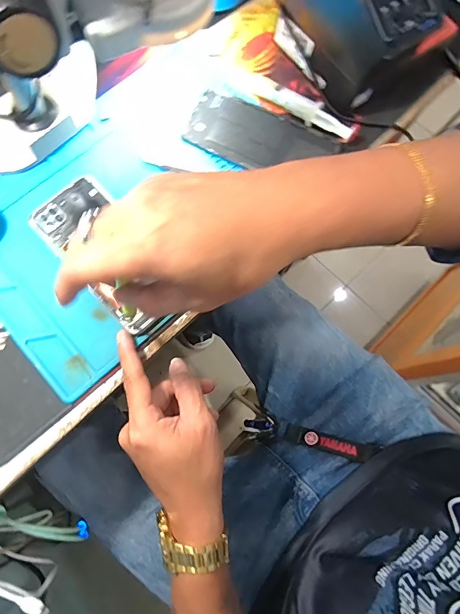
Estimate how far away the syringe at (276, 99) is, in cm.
40.6
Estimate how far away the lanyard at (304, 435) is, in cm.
48.4
